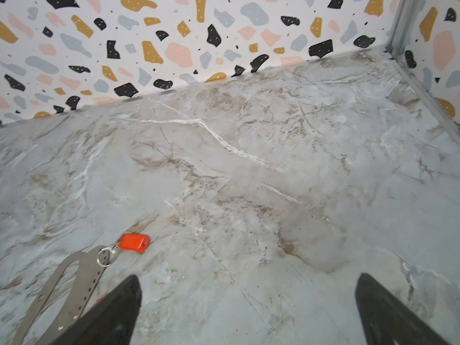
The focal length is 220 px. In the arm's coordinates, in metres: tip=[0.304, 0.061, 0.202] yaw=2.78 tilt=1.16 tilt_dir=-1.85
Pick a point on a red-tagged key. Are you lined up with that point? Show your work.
Red-tagged key: pixel (133, 241)
Going straight down, the gripper lands at: (279, 323)
Offset right in the picture ≈ -0.204 m
Offset up in the picture ≈ 0.096 m
Picture right, in the arm's axes = (cos(yaw), sin(yaw)) = (cos(2.78), sin(2.78)) = (-0.935, 0.354)
Picture up, in the arm's axes = (-sin(yaw), cos(yaw)) = (-0.354, -0.935)
Move = offset right · picture right + offset up · picture up = -0.204 · (-0.935, 0.354) + 0.096 · (-0.354, -0.935) = (0.157, -0.162) m
Goal = tip + move = (0.304, 0.061) + (0.157, -0.162) = (0.461, -0.101) m
Length of the move = √(0.157² + (-0.162)²) = 0.226 m
Lined up (within 0.02 m)? 0.226 ≥ 0.02, so no
